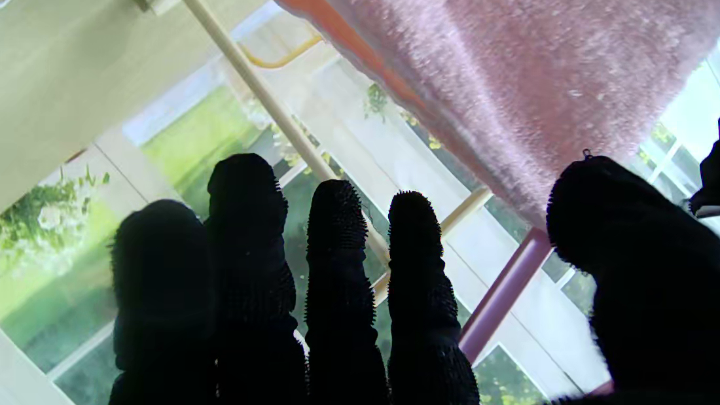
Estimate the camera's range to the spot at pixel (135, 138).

0.536m.

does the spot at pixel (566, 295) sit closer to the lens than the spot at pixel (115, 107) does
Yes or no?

No.

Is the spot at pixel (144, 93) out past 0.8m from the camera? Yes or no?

No.

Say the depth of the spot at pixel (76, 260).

0.505m.

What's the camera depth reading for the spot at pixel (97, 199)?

0.519m.

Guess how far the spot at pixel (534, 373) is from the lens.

0.539m.

